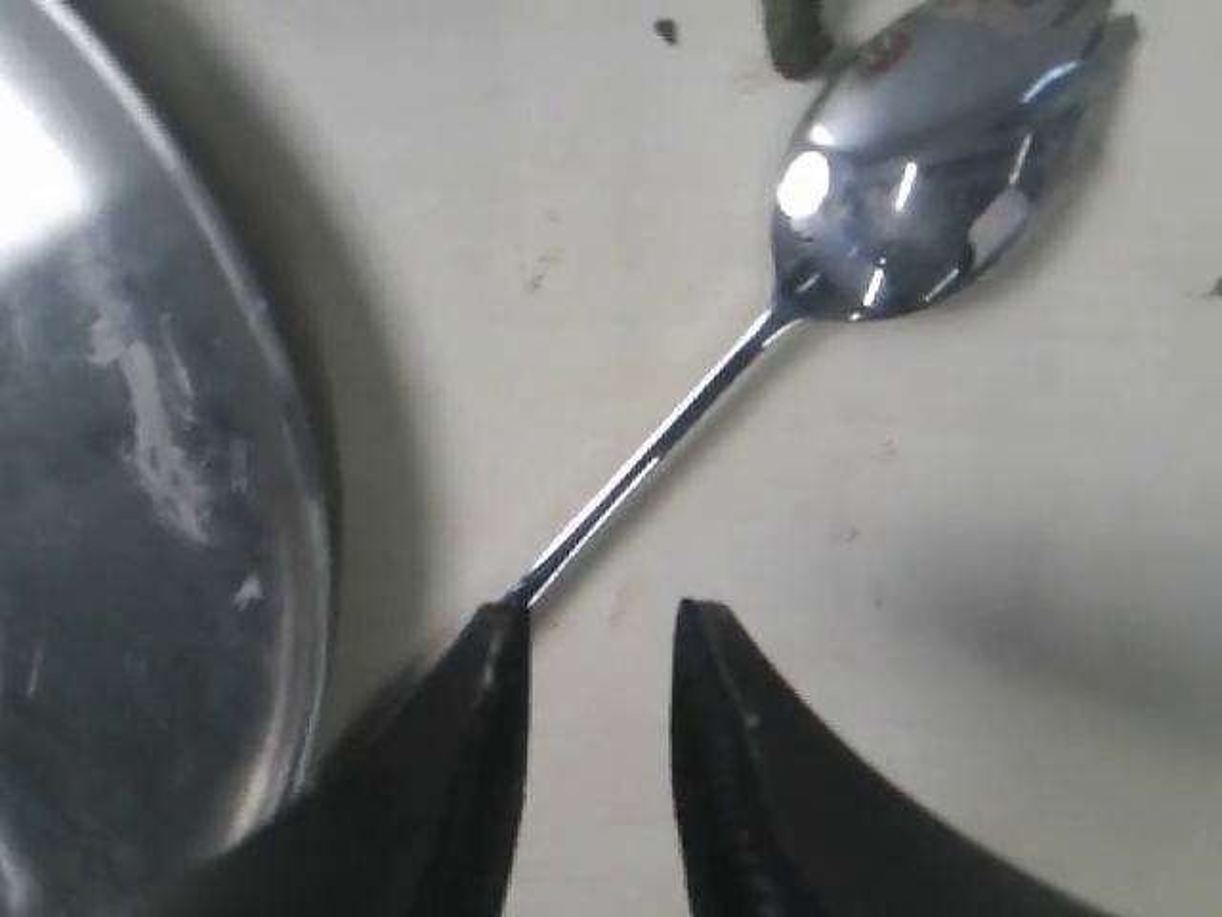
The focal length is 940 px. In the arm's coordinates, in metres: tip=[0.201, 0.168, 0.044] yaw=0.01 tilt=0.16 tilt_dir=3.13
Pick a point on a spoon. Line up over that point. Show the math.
Spoon: at (927, 153)
Spot straight below the gripper: (649, 493)
Error right in the picture ≈ 0.039 m
Error up in the picture ≈ 0.061 m
Picture right, in the arm's axes = (cos(yaw), sin(yaw)) = (cos(0.01), sin(0.01)) = (1.000, 0.010)
Picture up, in the arm's axes = (-sin(yaw), cos(yaw)) = (-0.010, 1.000)
Move = error right × picture right + error up × picture up = 0.039 × (1.000, 0.010) + 0.061 × (-0.010, 1.000) = (0.038, 0.061) m
Target = tip + move = (0.201, 0.168) + (0.038, 0.061) = (0.239, 0.229) m
Distance to move = √(0.038² + 0.061²) = 0.072 m
Already lined up (within 0.02 m)? 0.072 ≥ 0.02, so no
